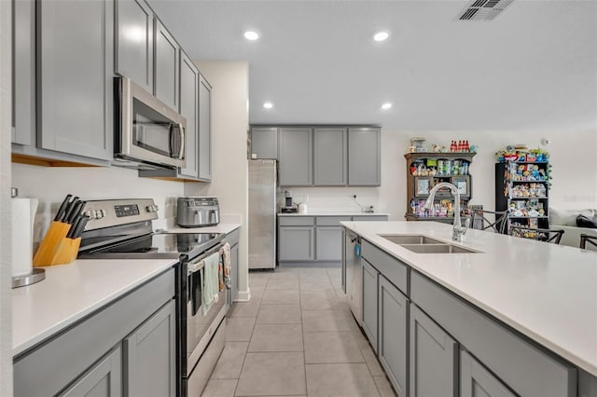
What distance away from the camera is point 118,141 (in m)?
1.42

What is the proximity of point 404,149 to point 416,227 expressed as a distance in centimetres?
337

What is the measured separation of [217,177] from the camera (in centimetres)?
307

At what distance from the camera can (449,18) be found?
2193 mm

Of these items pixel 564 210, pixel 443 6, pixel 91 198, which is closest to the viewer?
pixel 91 198

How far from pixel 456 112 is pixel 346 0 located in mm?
3354

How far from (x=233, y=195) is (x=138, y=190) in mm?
1036

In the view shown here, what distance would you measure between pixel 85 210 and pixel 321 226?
141 inches

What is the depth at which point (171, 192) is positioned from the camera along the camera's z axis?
2758 mm

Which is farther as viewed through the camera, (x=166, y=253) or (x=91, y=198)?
(x=91, y=198)

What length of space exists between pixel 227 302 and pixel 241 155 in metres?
1.51

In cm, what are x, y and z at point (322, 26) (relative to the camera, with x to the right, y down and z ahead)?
(19, -140, 229)

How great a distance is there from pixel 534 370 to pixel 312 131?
471cm

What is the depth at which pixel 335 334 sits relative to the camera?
2.39 m

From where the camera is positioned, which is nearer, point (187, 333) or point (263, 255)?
point (187, 333)

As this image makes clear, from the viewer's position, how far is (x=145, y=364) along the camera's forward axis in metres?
1.10

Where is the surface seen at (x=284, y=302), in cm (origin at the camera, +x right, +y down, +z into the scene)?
(-15, 115, 312)

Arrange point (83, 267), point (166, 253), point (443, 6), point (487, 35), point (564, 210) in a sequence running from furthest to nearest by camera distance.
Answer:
point (564, 210), point (487, 35), point (443, 6), point (166, 253), point (83, 267)

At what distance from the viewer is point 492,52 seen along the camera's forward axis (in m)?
2.71

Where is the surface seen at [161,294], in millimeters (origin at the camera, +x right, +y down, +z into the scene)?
(-602, 425, 1240)

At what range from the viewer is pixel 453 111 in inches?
176

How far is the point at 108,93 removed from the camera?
1.36 metres
